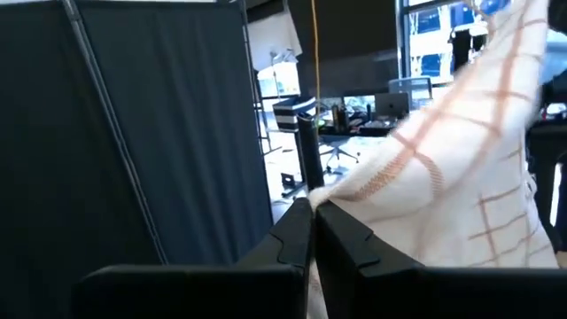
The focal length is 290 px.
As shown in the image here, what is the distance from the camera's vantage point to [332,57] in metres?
3.304

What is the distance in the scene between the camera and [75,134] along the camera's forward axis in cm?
63.1

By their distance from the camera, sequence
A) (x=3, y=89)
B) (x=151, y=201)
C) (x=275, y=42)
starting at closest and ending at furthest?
(x=3, y=89) < (x=151, y=201) < (x=275, y=42)

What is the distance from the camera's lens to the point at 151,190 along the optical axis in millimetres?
762

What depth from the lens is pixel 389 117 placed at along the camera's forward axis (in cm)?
255.1

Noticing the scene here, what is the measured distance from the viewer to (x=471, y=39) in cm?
101.5

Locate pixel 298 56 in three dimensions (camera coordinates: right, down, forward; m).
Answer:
(0.152, -1.321, 3.569)

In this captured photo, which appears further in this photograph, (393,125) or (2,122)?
(393,125)

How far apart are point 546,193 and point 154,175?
870mm

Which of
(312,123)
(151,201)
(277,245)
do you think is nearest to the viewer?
(277,245)

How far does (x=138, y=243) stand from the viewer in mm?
744

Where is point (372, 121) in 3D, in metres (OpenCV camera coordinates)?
(0.757, -0.353, 2.505)

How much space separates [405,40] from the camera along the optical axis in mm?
2951

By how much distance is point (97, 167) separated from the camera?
2.182 feet

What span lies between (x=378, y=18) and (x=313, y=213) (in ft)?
10.979

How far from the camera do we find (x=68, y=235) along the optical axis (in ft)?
2.100

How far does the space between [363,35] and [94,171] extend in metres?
3.045

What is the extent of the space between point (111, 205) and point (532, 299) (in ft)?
2.642

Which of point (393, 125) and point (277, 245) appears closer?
point (277, 245)

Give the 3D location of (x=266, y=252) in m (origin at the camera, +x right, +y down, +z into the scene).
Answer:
(-0.004, 0.020, 0.065)

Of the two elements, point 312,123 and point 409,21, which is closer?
point 312,123

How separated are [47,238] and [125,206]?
161mm

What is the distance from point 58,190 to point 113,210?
12.2cm
